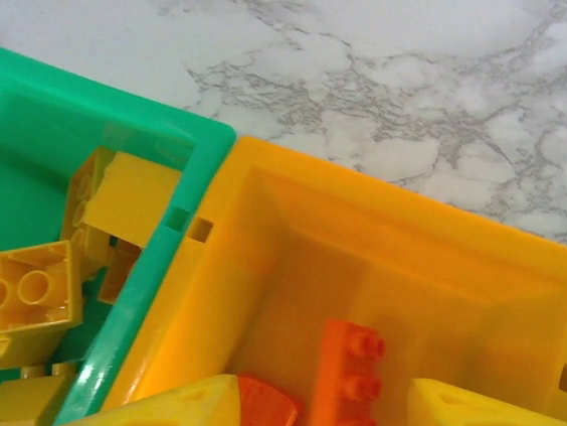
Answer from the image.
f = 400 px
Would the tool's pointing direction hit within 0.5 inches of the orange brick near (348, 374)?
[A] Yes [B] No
[B] No
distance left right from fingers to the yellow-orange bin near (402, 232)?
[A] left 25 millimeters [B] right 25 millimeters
[B] right 25 millimeters
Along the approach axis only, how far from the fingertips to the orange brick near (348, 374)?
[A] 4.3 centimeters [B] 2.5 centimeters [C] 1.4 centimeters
[A] 4.3 centimeters
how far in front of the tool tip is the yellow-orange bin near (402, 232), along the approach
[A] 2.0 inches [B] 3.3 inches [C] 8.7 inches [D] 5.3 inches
[A] 2.0 inches
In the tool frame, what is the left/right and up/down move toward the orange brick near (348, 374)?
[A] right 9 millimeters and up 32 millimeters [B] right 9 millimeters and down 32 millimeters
[B] right 9 millimeters and down 32 millimeters
